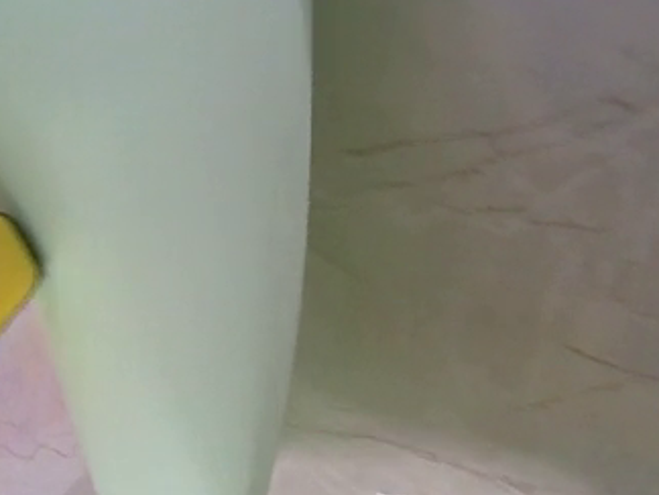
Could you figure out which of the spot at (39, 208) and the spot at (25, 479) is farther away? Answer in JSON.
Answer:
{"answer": "spot at (25, 479)"}
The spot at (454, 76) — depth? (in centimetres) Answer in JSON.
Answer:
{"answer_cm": 8.0}
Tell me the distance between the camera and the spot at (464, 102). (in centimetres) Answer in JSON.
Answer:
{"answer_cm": 8.1}
